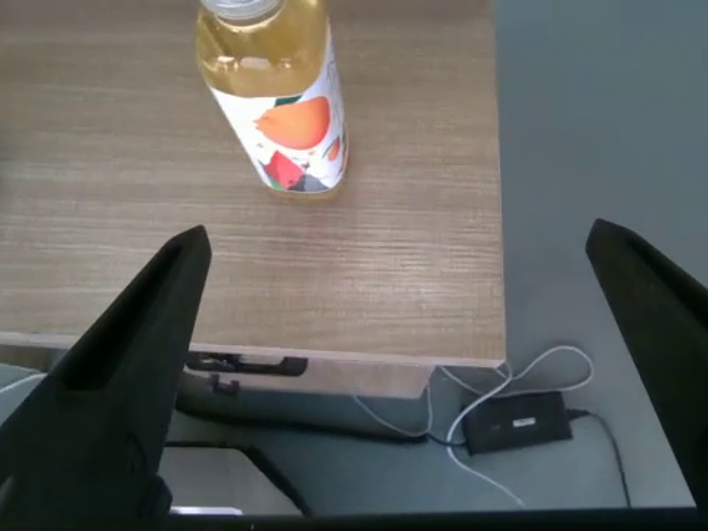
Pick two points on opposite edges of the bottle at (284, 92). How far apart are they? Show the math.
Real size ≈ 6.3 cm
Edge pixels: (218, 104), (338, 84)
Size in pixels = √((338 − 218)² + (104 − 84)²) = 122 px
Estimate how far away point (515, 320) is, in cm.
103.0
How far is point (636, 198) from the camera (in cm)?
110.5
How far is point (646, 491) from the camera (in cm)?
91.1
